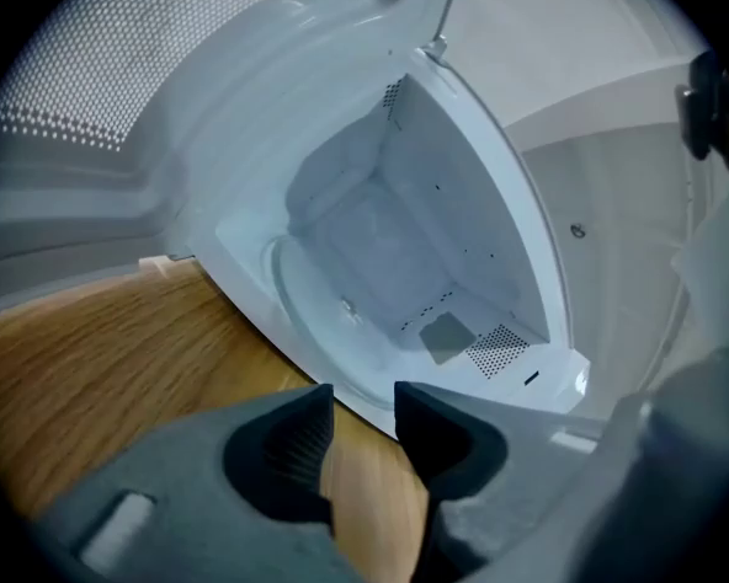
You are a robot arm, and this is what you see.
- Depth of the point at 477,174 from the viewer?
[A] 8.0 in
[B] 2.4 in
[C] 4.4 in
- C
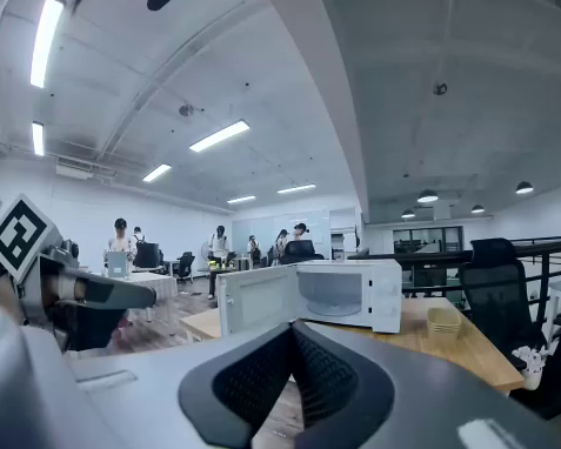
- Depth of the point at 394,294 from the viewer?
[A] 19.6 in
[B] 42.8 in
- A
